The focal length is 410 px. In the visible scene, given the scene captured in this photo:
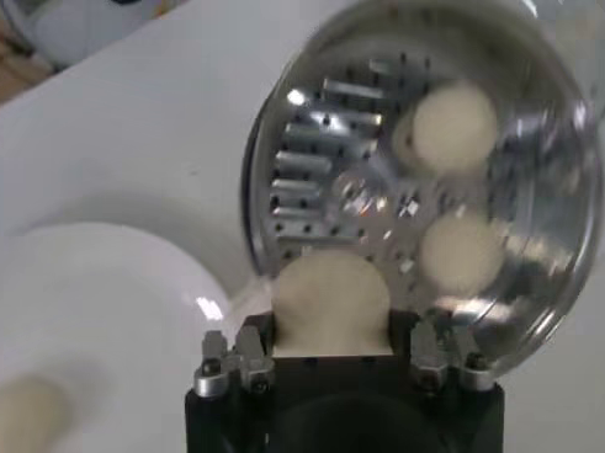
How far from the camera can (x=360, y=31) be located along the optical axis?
0.331 meters

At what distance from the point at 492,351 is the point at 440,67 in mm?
259

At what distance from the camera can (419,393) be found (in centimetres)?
14.6

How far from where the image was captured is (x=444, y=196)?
37.9cm

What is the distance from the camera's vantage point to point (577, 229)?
1.117 feet

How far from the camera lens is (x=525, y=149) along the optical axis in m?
0.391

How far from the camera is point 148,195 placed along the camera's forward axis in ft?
1.520

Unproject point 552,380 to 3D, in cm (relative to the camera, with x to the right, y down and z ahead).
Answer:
(38.4, 23.7, 59.5)

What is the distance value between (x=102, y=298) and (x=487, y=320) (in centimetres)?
39.7

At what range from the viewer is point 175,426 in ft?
1.549

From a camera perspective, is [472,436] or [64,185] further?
[64,185]

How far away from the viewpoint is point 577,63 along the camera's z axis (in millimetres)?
577

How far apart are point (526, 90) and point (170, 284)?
411 mm

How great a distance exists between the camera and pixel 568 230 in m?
0.349

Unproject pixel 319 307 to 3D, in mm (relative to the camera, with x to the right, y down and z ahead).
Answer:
(10, 45, 226)

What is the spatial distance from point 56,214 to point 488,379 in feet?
1.478

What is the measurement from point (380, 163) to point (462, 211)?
0.096 metres

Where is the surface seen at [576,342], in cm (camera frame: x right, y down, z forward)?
(42.7, 18.1, 60.4)

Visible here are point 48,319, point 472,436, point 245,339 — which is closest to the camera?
point 472,436

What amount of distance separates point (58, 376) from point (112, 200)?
0.199 metres

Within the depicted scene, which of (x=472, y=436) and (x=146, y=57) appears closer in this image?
(x=472, y=436)

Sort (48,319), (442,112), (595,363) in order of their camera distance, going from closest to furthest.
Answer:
(442,112) < (48,319) < (595,363)
